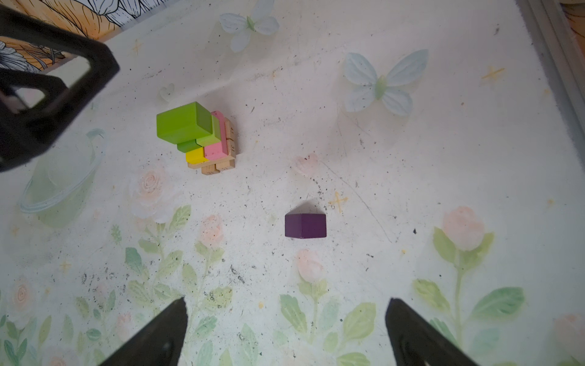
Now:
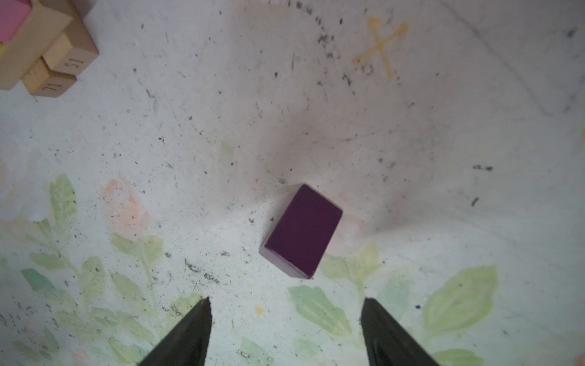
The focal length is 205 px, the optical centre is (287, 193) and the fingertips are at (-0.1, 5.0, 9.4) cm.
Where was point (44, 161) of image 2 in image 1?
[183, 196]
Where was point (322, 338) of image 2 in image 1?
[290, 332]
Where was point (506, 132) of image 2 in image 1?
[377, 244]
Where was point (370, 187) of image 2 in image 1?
[327, 251]
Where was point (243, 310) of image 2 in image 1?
[252, 304]
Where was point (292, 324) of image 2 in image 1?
[276, 319]
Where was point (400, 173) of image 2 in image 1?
[339, 249]
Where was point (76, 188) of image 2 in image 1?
[192, 213]
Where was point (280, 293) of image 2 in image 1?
[275, 297]
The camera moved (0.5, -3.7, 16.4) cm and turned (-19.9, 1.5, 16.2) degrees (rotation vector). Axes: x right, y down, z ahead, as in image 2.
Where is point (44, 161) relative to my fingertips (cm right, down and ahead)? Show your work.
Same point in image 1: (183, 196)
Lens distortion: small
With the camera's turn undone = (183, 196) rotated by (19.9, -1.5, -16.2) degrees = (168, 155)
Disparity in x = 168 - 44 = 124 px
Pixels from centre = 168 - 287 = -119 px
Depth = (focal length * move right - pixels from centre * move ahead) / disparity = (205 * 0.5 - (-119) * 16.4) / 124 = (102.5 - (-1951.6)) / 124 = 2054.1 / 124 = 16.6 cm
Right of the camera = (x - centre x) * depth / focal length = (44 - 287) * 16.6 / 205 = -19.7 cm
Down from the camera = (y - centre y) * depth / focal length = (161 - 193) * 16.6 / 205 = -2.6 cm
From the fingertips = (right, down, depth) - fingertips = (-19.7, -2.6, 16.6) - (-0.1, 5.0, 9.4) = (-19.6, -7.6, 7.2) cm
Is that point where the fingertips would close? no
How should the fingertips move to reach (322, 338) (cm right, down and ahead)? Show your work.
Same point in image 1: (290, 332)
Lens distortion: small
With the camera's turn undone = (290, 332) rotated by (19.9, -1.5, -16.2) degrees = (309, 241)
Disparity in y = 241 - 338 = -97 px
Pixels from centre = 241 - 193 = 48 px
Depth = (focal length * move down - pixels from centre * move ahead) / disparity = (205 * (-3.7) - 48 * 16.4) / (-97) = (-758.5 - 787.2) / (-97) = -1545.7 / (-97) = 15.9 cm
Right of the camera ~ 2.8 cm
Down from the camera ~ 10.5 cm
From the fingertips = (right, down, depth) - fingertips = (2.8, 10.5, 15.9) - (-0.1, 5.0, 9.4) = (2.9, 5.5, 6.5) cm
Is that point where the fingertips would close? no
